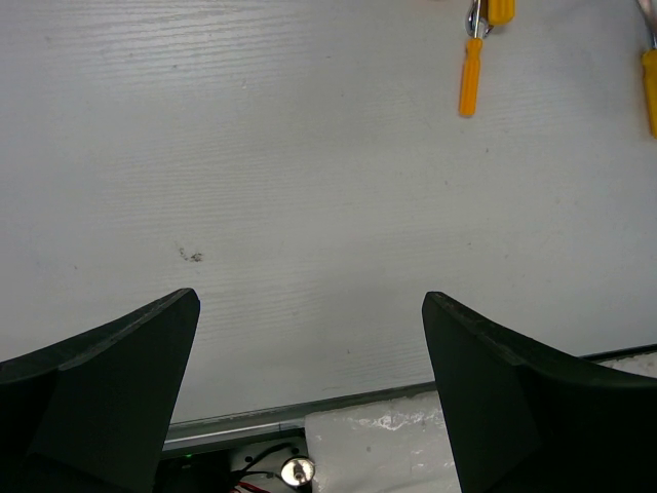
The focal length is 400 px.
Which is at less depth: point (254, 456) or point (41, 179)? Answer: Point (41, 179).
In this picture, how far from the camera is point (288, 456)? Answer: 35.3 cm.
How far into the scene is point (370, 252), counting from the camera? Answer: 31.0 cm.
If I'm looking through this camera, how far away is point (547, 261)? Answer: 33.4 cm.
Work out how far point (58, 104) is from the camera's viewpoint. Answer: 25.6 cm.
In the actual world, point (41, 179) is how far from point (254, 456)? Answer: 27.3 cm.
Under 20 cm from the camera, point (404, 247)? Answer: No.
